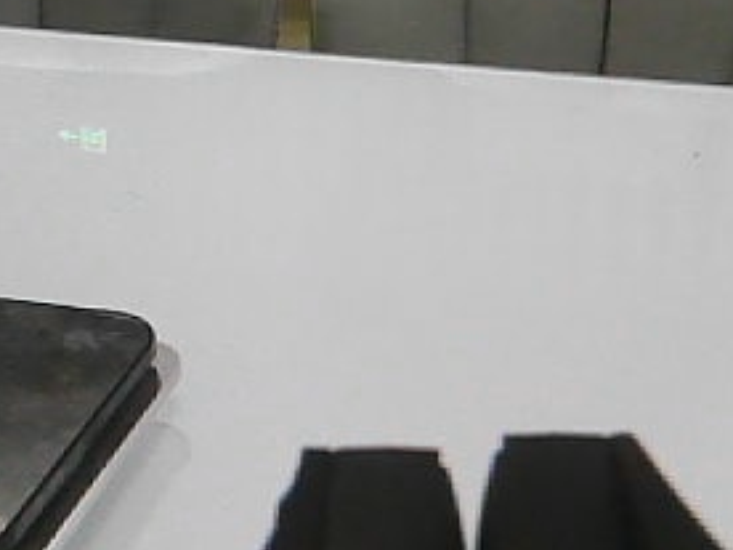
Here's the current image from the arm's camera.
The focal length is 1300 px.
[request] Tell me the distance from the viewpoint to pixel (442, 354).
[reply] Roughly 53.4cm from the viewpoint.
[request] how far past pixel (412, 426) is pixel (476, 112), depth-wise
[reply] 30.7cm behind.
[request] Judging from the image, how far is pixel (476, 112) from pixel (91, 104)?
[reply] My estimate is 23.5cm.
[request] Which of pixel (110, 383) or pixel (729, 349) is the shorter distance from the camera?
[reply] Pixel (110, 383), by the look of it.
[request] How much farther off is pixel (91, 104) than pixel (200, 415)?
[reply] Close to 30.9cm.
